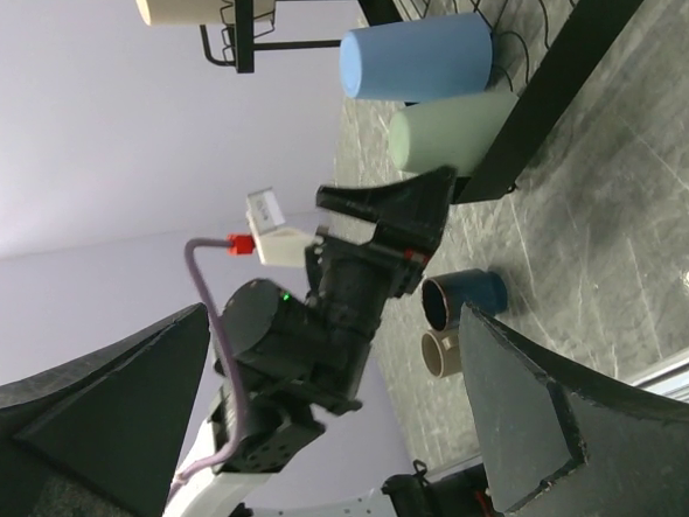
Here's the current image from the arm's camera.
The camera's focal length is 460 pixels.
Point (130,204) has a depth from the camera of 106 cm.
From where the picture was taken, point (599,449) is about 6 cm away.
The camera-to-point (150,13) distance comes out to 45 cm.
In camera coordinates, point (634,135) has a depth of 33 cm.
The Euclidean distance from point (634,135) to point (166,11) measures 43 cm.
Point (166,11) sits 45 cm from the camera.
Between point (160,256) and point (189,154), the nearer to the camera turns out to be point (189,154).
